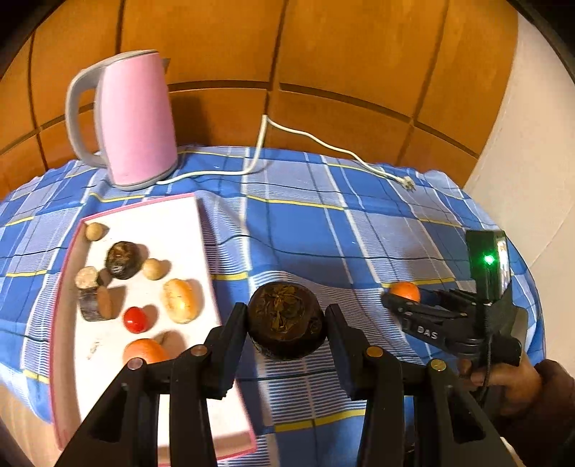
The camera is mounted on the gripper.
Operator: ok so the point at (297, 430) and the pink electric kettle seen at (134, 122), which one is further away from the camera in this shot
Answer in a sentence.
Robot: Between the pink electric kettle seen at (134, 122) and the point at (297, 430), the one that lies farther from the camera is the pink electric kettle seen at (134, 122).
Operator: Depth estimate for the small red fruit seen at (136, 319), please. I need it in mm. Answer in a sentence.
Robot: Measured from the camera, the small red fruit seen at (136, 319) is 160 mm away.
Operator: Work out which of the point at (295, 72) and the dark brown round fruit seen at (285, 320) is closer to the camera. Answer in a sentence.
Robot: Between the point at (295, 72) and the dark brown round fruit seen at (285, 320), the one more in the foreground is the dark brown round fruit seen at (285, 320).
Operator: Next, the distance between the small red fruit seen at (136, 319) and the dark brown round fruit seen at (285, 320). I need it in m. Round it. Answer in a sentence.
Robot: The 3D distance between the small red fruit seen at (136, 319) and the dark brown round fruit seen at (285, 320) comes to 0.15 m.
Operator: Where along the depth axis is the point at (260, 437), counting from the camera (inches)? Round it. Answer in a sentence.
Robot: The point at (260, 437) has a depth from the camera of 5 in.
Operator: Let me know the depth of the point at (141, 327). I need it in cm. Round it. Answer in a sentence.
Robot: From where the picture was taken, the point at (141, 327) is about 16 cm away.
